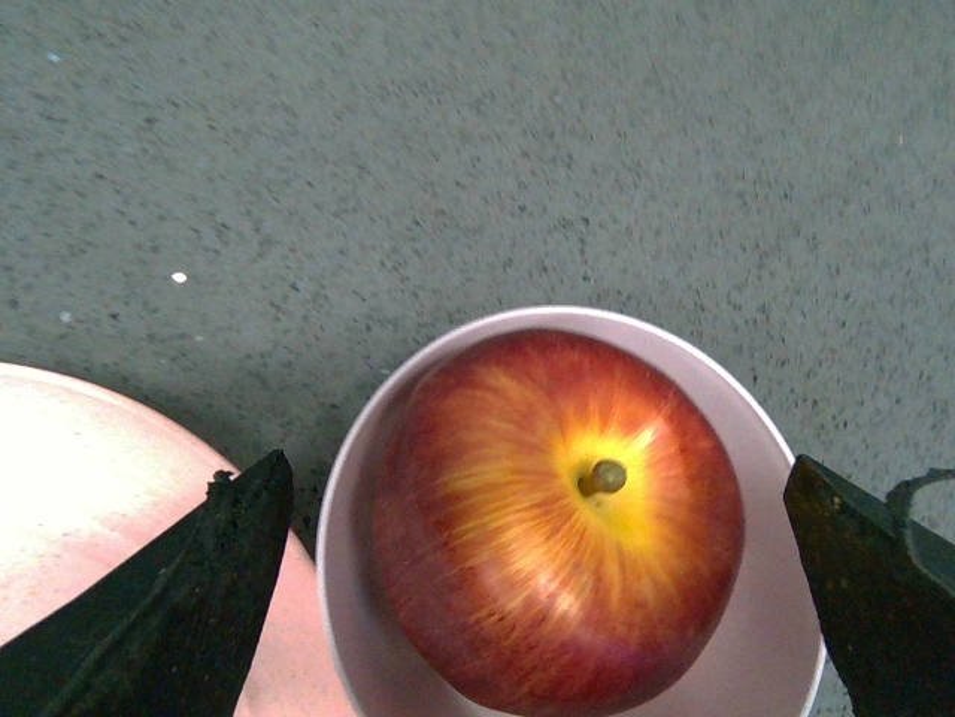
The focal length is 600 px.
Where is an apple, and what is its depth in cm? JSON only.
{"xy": [558, 531], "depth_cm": 10.1}
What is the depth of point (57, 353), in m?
0.17
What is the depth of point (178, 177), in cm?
20.4
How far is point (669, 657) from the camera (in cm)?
10.1
